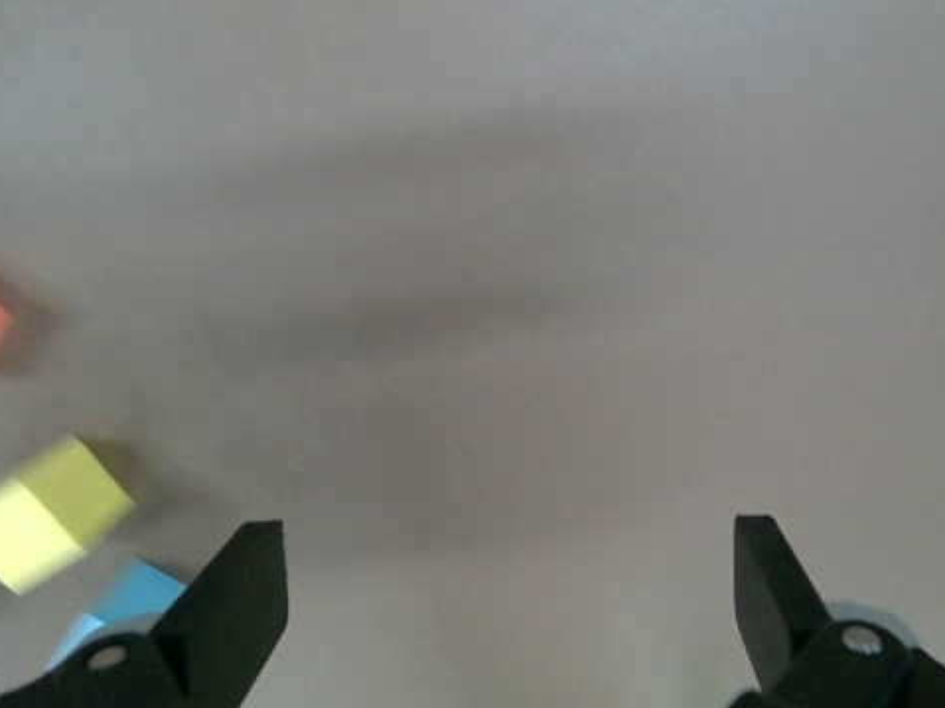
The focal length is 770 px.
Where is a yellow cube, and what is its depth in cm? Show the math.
Location: (40, 517)
Endpoints: (14, 473), (72, 563)
Span in the image = √((72 − 14)² + (563 − 473)²) = 107 px
Real span ≈ 7.0 cm
Depth = focal length × real span ÷ span in the image = 770 × 7.0 ÷ 107 = 50.4 cm
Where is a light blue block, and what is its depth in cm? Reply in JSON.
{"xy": [143, 590], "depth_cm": 55.1}
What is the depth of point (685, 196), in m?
0.497
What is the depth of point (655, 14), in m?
0.467
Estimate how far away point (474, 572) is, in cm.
57.5
